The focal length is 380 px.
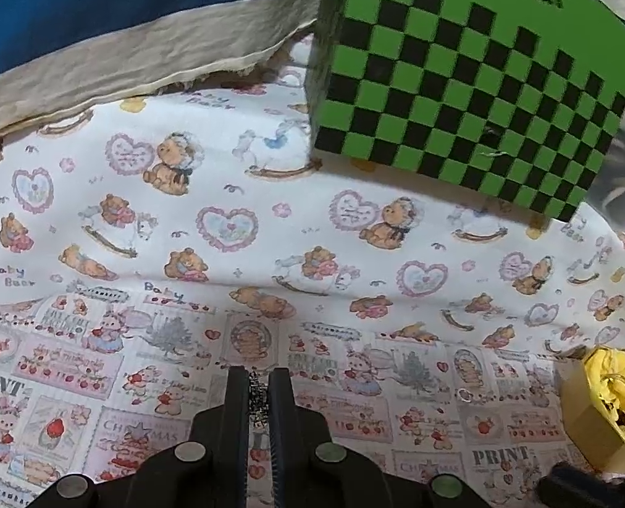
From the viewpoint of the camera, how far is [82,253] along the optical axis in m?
0.229

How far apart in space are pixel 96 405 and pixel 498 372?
0.301 m

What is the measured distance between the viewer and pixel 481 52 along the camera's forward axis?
0.145 meters

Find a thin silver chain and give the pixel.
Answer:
(257,400)

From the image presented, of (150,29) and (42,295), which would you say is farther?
(42,295)

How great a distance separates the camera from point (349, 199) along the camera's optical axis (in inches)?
8.41

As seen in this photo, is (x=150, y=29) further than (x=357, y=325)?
No

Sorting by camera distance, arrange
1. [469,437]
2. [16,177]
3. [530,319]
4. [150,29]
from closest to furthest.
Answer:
[150,29], [16,177], [469,437], [530,319]

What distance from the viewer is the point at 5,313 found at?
20.4cm

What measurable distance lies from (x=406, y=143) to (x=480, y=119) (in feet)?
0.133

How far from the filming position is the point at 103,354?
0.210 metres

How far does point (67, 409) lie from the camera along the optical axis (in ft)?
0.562

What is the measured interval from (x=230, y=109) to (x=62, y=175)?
110 millimetres

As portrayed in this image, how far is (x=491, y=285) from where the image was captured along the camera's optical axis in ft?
0.851

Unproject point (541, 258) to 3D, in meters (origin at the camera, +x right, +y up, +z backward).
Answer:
(0.172, 0.000, -0.246)

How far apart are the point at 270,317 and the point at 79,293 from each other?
0.479 ft

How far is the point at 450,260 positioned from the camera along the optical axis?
24.3cm

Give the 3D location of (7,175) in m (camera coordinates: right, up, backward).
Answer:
(-0.195, 0.056, -0.185)
